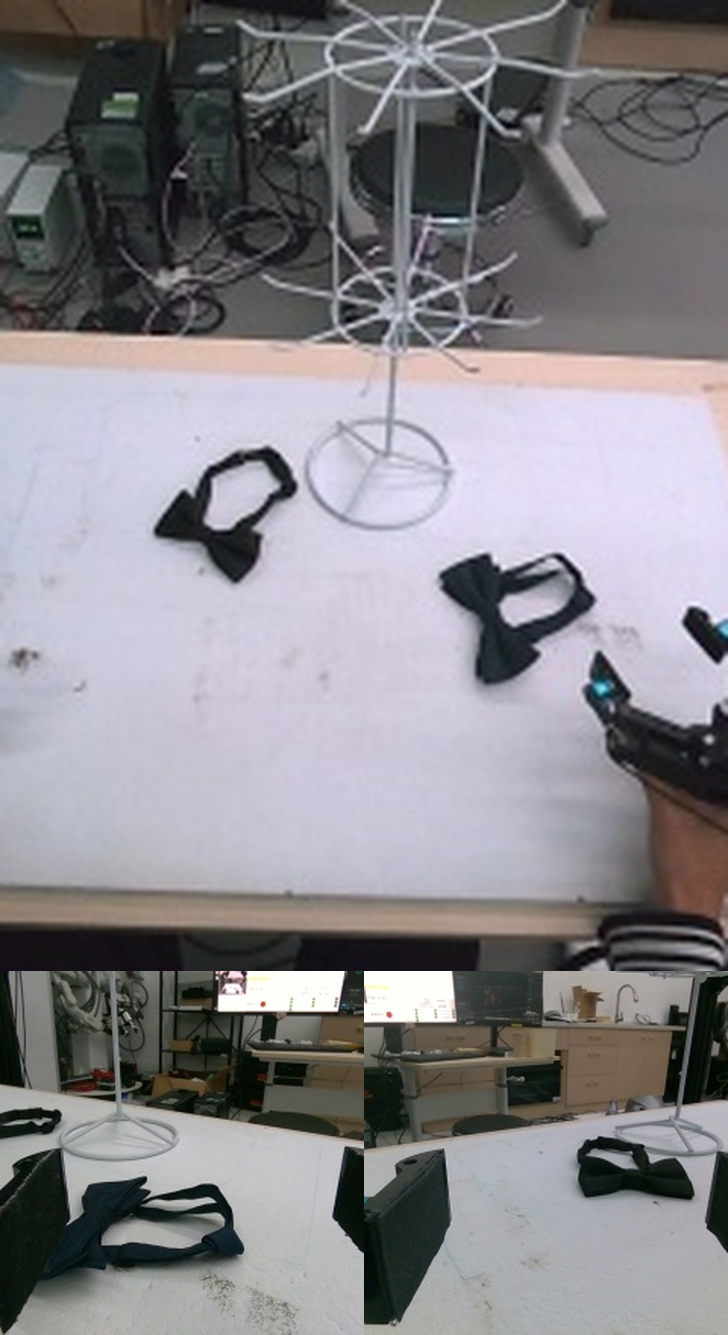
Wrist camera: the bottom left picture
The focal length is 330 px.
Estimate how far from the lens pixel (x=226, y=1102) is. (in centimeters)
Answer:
192.0 cm.
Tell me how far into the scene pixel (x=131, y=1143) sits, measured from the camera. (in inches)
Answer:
14.5 in.
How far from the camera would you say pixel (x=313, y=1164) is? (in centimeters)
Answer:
33.1 cm.
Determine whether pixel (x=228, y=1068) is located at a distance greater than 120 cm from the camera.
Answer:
Yes.
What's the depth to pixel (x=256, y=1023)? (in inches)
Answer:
114.6 in.
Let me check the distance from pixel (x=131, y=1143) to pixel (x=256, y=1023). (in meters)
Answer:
2.871 m.
